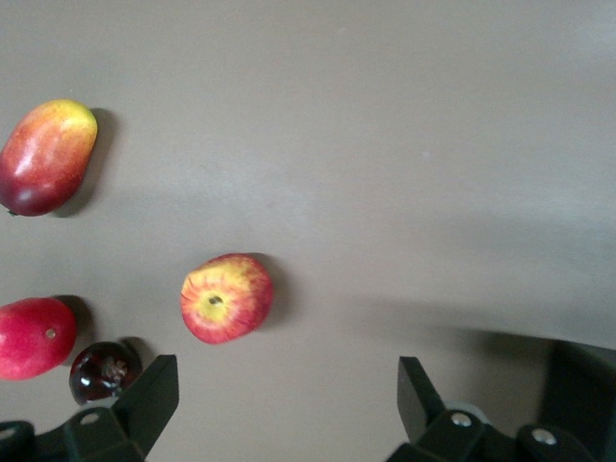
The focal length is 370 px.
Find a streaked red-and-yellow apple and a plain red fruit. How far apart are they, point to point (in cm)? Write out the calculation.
Streaked red-and-yellow apple: pixel (226, 298), depth ≈ 28.6 cm
Plain red fruit: pixel (34, 337), depth ≈ 32.9 cm
Gap in the image plane ≈ 18.7 cm
Depth gap = 32.9 − 28.6 = 4.3 cm
Total distance = √(gap in the image plane² + depth gap²) = √(18.7² + 4.3²) = 19.2 cm
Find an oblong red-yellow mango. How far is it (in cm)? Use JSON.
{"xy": [45, 156], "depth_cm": 32.4}
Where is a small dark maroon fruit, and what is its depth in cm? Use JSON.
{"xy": [104, 371], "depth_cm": 32.6}
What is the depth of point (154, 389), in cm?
12.9
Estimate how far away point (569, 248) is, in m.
0.291
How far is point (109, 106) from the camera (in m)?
0.363
